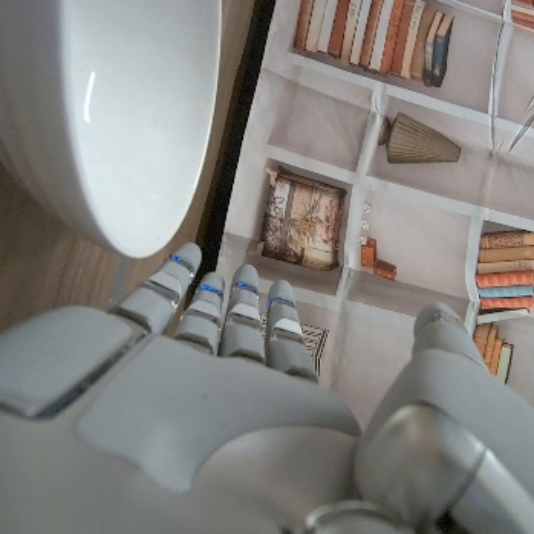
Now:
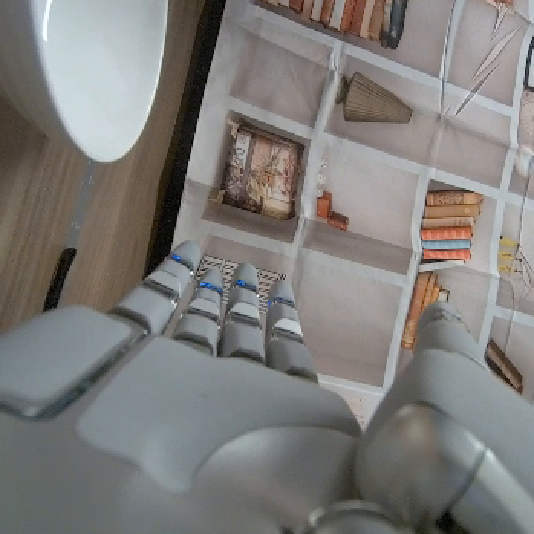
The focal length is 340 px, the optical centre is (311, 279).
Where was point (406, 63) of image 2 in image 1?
[451, 100]
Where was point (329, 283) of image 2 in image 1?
[377, 338]
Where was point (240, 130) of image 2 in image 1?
[279, 178]
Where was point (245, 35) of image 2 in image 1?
[284, 83]
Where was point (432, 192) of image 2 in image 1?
[487, 234]
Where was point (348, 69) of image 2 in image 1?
[390, 110]
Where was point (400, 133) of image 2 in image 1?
[448, 173]
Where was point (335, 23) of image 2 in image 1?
[375, 65]
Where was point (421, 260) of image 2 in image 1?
[479, 311]
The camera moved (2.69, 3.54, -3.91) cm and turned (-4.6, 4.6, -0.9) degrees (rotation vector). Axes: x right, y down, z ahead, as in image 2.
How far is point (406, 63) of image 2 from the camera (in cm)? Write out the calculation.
In image 1: (451, 100)
Lens distortion: small, but non-square pixels can throw off triangulation
Depth by eye ≈ 60.4 cm
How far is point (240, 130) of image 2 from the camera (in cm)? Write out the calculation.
In image 1: (279, 178)
Lens distortion: small, but non-square pixels can throw off triangulation
Depth by eye ≈ 53.9 cm
